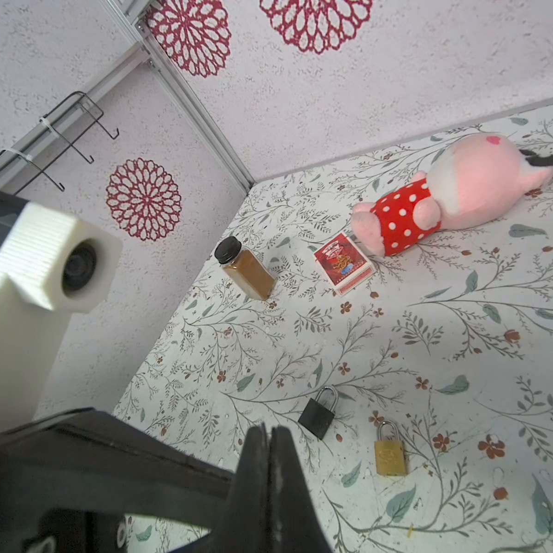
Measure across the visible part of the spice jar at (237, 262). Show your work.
Physical span ≈ 11.5 cm
Edges: (219, 242), (269, 296)
Span in the image = √((269 − 219)² + (296 − 242)²) = 74 px
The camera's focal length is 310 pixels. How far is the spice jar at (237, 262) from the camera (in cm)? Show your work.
Distance from the camera = focal length × physical span / span in the image = 310 × 11.5 / 74 = 48.2 cm
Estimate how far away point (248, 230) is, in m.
0.684
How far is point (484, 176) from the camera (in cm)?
31.0
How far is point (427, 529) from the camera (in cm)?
23.6
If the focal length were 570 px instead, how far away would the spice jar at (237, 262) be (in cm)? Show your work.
Distance from the camera = focal length × physical span / span in the image = 570 × 11.5 / 74 = 88.6 cm
